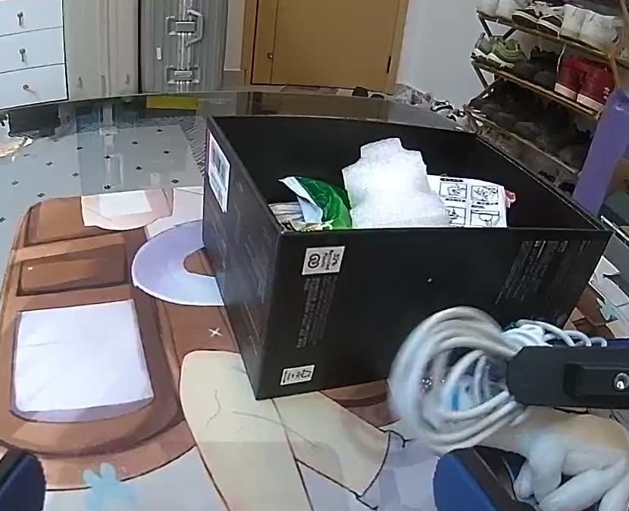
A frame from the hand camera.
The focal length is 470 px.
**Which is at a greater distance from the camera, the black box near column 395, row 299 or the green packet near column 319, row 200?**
The green packet

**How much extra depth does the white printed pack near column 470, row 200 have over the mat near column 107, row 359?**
50 mm

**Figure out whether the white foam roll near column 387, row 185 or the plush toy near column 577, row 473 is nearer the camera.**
The plush toy

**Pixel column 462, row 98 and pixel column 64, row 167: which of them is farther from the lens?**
Pixel column 462, row 98

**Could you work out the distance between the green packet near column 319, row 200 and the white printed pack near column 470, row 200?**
77 mm

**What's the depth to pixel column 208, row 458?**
147 mm

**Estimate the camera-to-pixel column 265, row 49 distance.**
2315 mm

